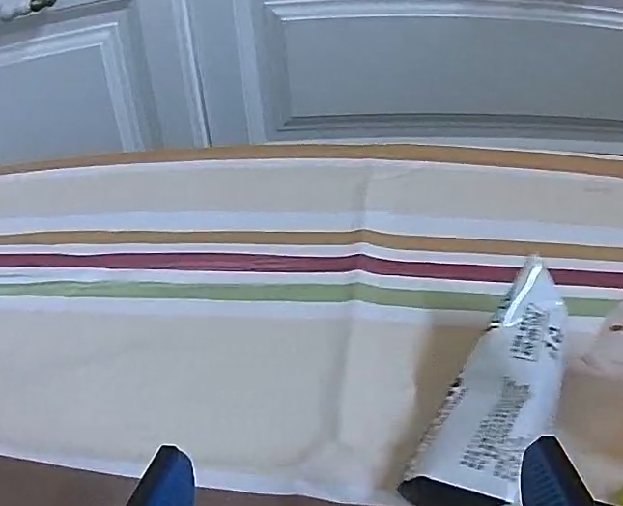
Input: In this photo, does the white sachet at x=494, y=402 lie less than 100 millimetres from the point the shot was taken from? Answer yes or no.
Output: no
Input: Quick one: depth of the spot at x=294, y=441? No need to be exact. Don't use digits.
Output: one hundred eighty-seven millimetres
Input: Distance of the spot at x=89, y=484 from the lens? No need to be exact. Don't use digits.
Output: one hundred seventy-six millimetres
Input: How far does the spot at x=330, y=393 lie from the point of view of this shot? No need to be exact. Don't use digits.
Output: two hundred three millimetres
